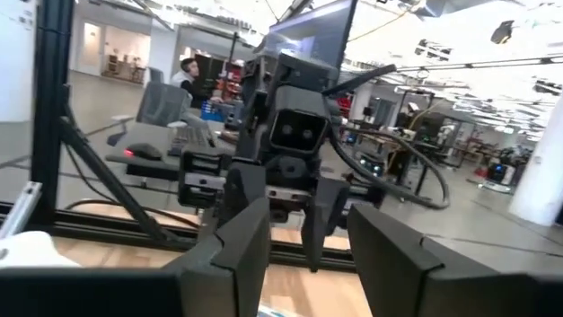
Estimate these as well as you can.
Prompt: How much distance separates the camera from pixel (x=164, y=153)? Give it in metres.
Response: 1.03 meters

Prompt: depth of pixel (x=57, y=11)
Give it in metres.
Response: 0.48 meters

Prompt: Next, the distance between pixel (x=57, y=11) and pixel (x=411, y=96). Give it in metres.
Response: 5.38 meters

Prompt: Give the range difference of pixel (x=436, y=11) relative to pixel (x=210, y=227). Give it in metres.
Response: 3.18 meters

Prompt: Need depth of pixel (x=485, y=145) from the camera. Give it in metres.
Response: 5.12 meters

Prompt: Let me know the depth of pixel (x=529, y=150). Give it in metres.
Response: 4.82 meters

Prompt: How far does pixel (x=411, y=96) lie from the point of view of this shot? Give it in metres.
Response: 5.08 meters

